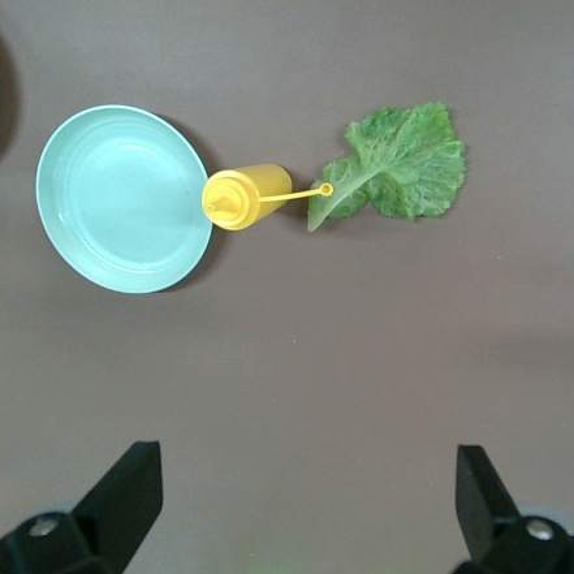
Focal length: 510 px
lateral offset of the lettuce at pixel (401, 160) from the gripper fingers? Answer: Right: 6.7 centimeters
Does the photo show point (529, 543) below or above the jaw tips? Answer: Below
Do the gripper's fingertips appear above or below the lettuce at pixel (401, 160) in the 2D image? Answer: Below
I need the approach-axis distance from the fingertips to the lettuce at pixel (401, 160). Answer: 34.4 centimeters
